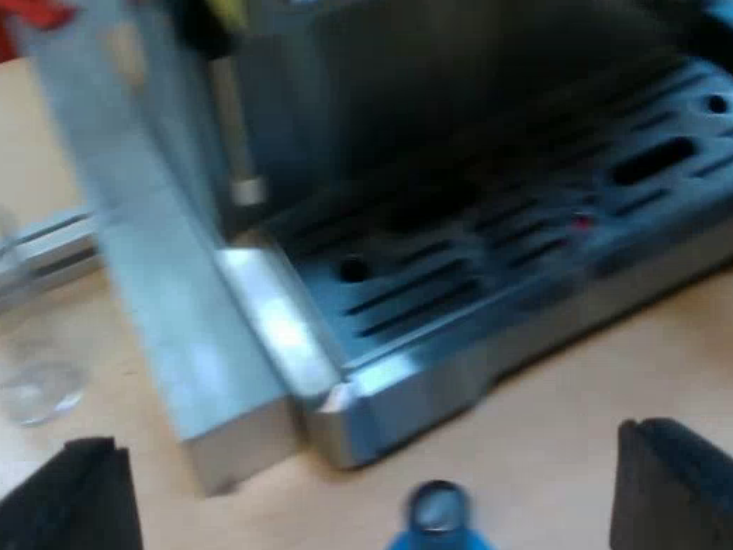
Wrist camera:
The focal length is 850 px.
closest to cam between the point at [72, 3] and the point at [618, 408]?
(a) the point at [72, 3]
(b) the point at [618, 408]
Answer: b
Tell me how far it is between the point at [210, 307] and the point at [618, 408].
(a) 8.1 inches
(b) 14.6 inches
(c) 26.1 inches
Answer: a
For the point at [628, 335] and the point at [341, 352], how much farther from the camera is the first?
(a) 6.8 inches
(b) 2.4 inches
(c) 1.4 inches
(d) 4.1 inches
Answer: b
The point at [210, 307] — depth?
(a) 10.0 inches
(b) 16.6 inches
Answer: b
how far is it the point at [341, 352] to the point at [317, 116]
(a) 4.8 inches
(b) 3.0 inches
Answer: a
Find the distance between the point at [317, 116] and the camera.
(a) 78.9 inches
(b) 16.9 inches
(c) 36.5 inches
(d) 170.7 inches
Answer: b
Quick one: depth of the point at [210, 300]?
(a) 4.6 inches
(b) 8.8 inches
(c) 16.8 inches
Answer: c
